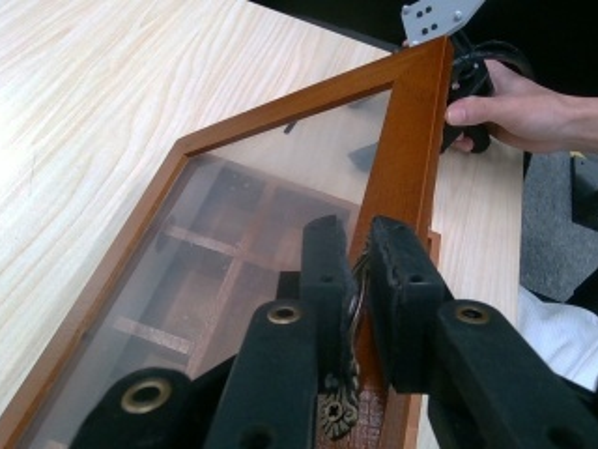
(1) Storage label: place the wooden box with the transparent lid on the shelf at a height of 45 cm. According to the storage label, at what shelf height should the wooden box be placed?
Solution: 45 cm
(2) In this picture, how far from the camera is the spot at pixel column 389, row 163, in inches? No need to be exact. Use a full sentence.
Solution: The spot at pixel column 389, row 163 sits 7 in from the camera.
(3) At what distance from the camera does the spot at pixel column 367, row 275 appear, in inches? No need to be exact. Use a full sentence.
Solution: Measured from the camera, the spot at pixel column 367, row 275 is 4 in away.
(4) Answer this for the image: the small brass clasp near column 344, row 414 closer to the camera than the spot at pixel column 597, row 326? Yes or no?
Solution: Yes
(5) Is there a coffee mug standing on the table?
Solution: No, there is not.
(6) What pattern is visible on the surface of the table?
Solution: The table surface has a pale wood-grain pattern of fine, wavy lines.
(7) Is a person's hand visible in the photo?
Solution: Yes, a person's hand is visible at the upper right, holding a black object.
